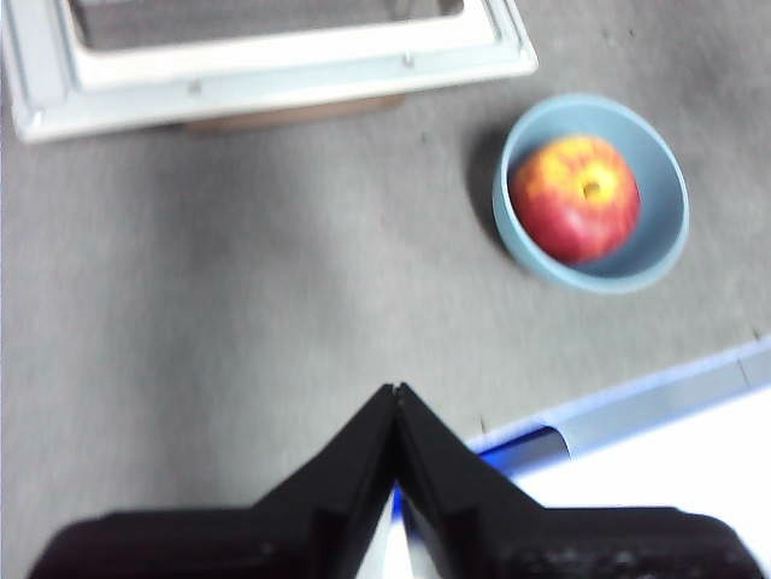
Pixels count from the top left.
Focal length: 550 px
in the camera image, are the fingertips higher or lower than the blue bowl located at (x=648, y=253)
lower
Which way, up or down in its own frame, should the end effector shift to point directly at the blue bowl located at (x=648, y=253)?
down
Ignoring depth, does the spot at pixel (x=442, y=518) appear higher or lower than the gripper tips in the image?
lower
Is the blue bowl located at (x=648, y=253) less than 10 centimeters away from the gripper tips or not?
no
